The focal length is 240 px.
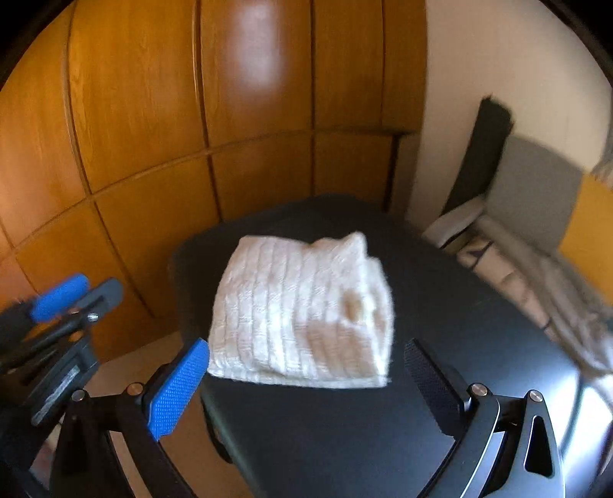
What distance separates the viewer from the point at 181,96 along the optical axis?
0.429 m

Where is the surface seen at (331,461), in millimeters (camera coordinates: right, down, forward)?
(29, 218, 196)

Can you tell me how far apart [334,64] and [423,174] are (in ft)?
2.778

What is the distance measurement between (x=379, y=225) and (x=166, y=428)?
0.532 meters

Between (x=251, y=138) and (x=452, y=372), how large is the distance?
0.718 m

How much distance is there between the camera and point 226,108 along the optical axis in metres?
0.516

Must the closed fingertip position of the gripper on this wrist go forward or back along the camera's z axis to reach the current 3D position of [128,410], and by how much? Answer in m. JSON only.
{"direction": "back", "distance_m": 0.079}

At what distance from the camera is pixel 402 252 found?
444 mm

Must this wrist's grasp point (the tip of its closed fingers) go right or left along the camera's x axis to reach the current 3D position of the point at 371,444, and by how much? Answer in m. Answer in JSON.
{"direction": "right", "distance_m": 0.073}

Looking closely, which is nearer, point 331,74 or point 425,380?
point 425,380

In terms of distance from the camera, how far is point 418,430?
0.675 feet

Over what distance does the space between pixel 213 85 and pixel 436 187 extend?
1.192 meters

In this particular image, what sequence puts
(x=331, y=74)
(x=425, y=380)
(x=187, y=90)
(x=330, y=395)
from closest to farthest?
(x=425, y=380) → (x=330, y=395) → (x=187, y=90) → (x=331, y=74)

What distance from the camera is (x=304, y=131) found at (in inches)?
27.41

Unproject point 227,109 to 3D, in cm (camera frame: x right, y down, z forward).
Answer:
(-21.6, -43.1, 52.1)

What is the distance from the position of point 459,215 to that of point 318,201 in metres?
0.467

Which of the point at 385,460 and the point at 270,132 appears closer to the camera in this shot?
the point at 385,460

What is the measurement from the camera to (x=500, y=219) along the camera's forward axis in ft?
2.207

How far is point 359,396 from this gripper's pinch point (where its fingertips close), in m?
0.193

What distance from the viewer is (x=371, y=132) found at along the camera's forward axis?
0.845 meters

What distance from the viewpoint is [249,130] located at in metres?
0.596

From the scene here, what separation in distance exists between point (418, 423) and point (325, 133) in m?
0.846

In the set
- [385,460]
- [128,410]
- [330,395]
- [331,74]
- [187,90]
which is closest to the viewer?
[128,410]

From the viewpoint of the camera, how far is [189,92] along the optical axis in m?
0.432

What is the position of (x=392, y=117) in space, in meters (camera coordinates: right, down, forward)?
(0.389, -0.671, 0.858)

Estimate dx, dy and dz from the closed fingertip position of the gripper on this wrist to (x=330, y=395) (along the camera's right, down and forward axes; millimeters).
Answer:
(30, 127, 136)

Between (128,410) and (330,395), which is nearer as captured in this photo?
(128,410)
